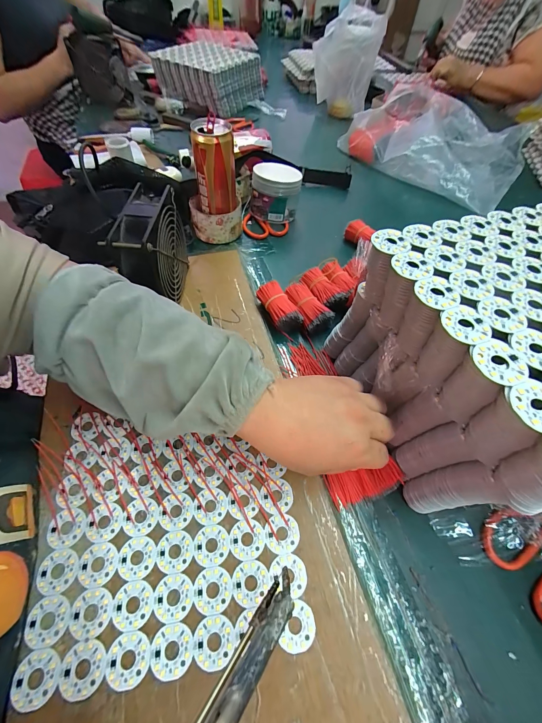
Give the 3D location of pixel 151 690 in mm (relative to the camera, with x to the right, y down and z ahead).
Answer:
(-84, 230, 202)

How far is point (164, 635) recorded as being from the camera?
21.6 cm

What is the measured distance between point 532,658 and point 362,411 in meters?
0.231

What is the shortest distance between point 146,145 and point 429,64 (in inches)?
48.27

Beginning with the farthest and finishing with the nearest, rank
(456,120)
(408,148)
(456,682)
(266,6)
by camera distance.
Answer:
(266,6) > (456,120) > (408,148) > (456,682)

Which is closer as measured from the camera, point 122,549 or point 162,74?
point 122,549

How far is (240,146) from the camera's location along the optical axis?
0.584 meters

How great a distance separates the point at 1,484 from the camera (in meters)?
0.229

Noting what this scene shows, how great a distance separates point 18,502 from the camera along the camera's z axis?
9.09 inches

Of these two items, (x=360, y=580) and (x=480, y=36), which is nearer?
(x=360, y=580)

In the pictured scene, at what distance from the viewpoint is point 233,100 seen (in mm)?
763

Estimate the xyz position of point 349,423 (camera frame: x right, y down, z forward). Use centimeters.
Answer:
(6.0, 4.7, 21.7)

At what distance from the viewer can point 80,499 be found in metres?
0.263

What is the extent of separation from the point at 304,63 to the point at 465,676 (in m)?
1.413

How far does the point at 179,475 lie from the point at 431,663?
249 millimetres

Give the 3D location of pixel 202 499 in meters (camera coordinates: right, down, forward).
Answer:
(-0.064, 0.128, 0.267)

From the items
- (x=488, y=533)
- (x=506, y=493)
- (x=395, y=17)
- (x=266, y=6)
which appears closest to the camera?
(x=506, y=493)

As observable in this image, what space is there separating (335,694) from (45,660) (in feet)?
0.684

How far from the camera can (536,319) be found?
0.196m

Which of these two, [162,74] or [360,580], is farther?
[162,74]

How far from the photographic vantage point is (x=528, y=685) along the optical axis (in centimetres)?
21.5

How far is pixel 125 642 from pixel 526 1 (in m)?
1.675

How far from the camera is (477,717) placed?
0.205 meters
